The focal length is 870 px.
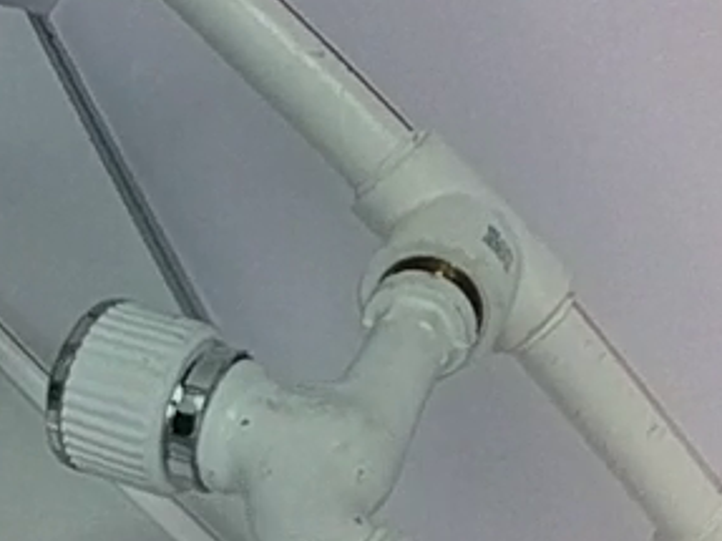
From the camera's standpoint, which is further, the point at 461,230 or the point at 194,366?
the point at 461,230

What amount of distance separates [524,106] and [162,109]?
383mm

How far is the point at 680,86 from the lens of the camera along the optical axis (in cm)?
59.6

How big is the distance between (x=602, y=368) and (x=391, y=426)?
0.10 m

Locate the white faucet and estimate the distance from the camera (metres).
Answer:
(295,456), 0.157 metres

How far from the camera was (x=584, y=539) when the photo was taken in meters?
0.64

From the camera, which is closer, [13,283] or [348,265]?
[13,283]

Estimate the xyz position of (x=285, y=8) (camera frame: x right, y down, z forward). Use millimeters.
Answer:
(-20, -75, 239)

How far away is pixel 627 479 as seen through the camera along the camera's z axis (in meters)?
0.26

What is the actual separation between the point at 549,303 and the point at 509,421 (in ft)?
1.48

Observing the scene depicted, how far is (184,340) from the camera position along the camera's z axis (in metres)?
0.17

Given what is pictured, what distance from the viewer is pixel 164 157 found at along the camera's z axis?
853mm

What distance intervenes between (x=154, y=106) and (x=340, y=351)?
325 mm

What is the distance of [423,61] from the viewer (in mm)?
706

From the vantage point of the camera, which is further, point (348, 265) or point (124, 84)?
point (124, 84)

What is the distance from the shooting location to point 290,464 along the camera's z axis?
0.16m

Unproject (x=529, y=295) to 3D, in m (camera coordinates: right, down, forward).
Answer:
(0.047, 0.007, 0.237)

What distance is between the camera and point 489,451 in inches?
26.85
